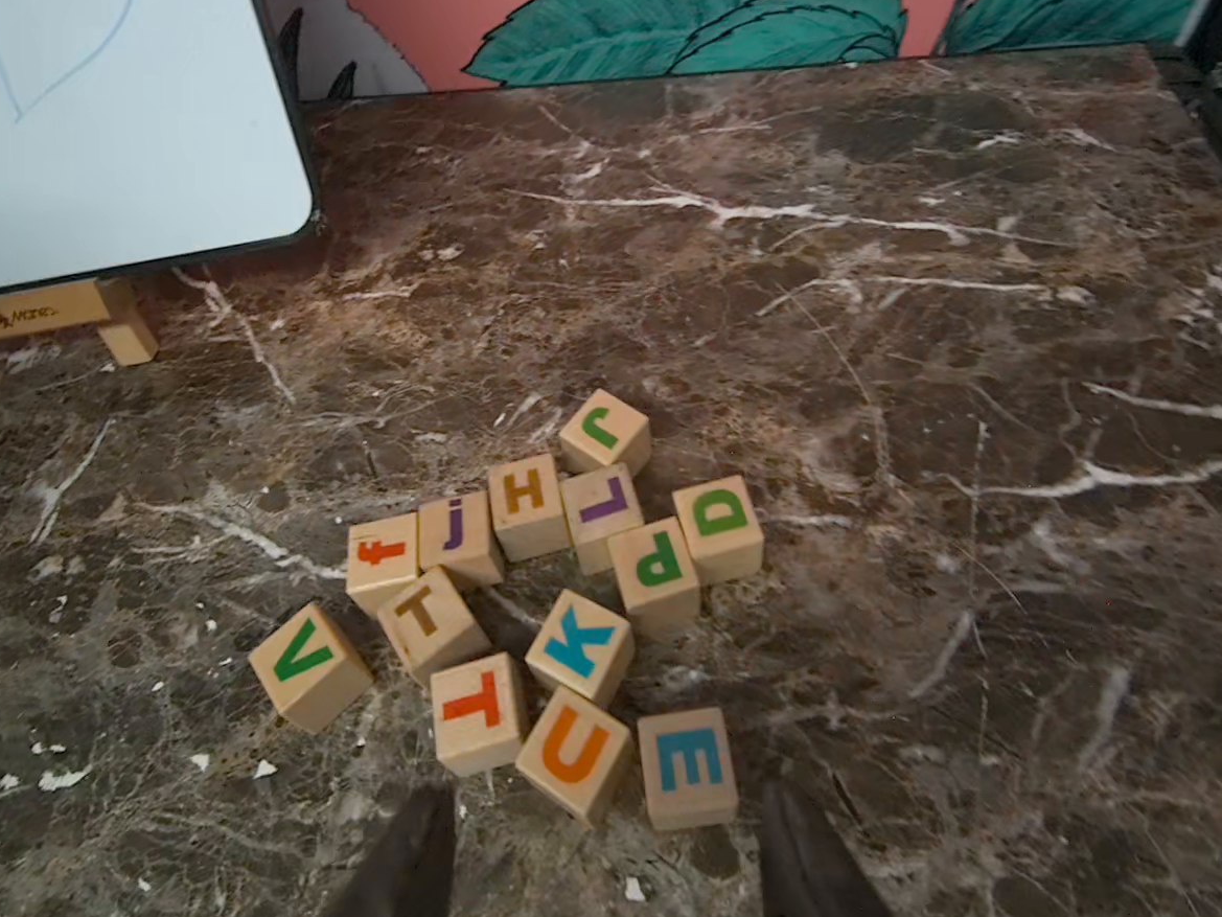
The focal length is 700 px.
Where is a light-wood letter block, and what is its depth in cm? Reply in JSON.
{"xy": [308, 668], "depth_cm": 26.7}
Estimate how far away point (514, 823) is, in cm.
25.6
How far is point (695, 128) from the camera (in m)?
0.479
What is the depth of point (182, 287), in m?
0.448
